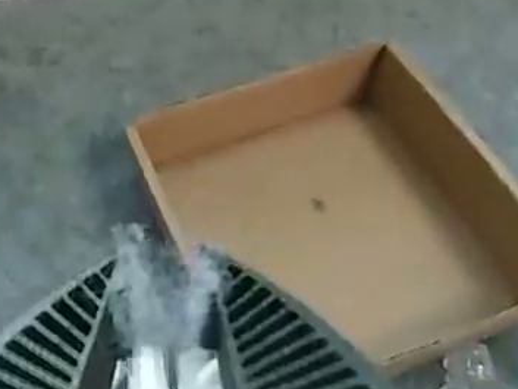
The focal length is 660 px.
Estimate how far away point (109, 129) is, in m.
0.383
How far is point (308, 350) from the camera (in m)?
0.099
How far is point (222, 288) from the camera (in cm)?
11.9
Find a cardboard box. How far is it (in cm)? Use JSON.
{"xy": [335, 173], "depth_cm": 35.5}
